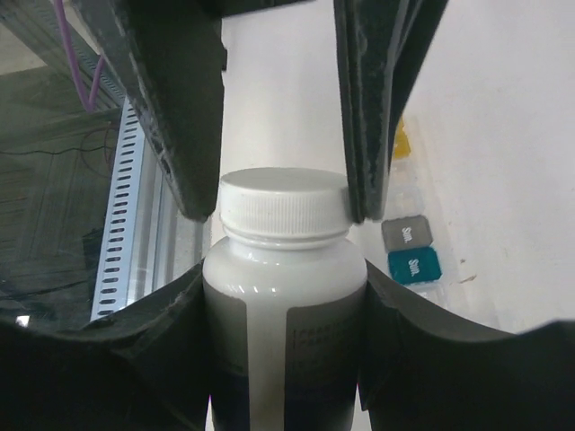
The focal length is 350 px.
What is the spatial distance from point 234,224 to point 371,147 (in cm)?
4.0

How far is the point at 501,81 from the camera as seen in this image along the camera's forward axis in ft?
1.168

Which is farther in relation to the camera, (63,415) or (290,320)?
(290,320)

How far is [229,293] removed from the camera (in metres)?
0.092

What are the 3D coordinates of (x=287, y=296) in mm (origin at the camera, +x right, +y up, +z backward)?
(0, -20, -87)

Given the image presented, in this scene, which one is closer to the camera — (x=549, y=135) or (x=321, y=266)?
(x=321, y=266)

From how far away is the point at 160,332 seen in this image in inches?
2.89

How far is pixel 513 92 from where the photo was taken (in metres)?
0.349

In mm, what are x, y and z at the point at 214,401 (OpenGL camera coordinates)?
(-23, -58, -109)

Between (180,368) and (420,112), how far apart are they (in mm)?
353

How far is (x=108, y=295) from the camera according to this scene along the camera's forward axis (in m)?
0.357

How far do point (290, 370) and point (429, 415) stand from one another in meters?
0.039

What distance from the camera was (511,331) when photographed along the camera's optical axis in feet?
0.901

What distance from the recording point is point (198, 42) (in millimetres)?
110

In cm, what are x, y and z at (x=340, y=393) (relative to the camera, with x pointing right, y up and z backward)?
(1.5, -5.2, -10.3)

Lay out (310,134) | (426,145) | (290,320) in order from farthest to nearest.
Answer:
(310,134) → (426,145) → (290,320)

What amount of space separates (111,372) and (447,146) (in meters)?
0.353

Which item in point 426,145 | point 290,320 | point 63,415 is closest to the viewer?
point 63,415

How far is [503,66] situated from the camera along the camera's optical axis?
36.2cm

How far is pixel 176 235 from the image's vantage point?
368mm

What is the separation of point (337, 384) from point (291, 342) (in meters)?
0.023

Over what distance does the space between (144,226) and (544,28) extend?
1.573 ft

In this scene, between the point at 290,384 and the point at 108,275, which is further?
the point at 108,275
